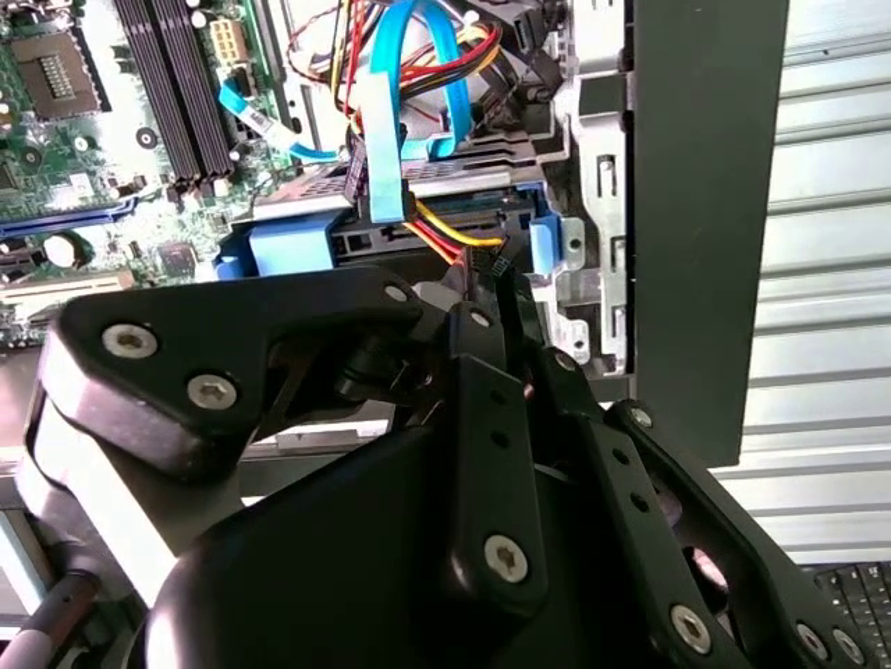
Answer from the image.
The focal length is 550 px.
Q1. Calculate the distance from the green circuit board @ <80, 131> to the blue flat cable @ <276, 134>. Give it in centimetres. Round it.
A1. Around 14 centimetres, point to point.

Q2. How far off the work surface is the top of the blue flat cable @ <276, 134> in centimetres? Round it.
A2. Its top is 5 centimetres up.

